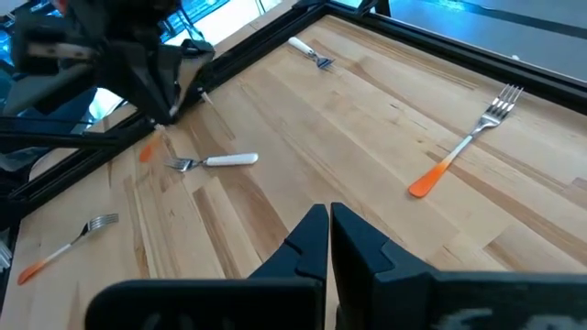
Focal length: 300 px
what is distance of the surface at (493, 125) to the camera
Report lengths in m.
Somewhere near 0.333 m.
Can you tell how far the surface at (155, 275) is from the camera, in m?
Depth: 0.369 m.
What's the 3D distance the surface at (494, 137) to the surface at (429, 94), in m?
Roughly 0.104 m in a straight line.
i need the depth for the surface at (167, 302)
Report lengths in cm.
3.6 cm from the camera.
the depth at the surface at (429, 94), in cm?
About 39.5 cm from the camera.
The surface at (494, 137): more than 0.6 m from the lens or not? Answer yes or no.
no
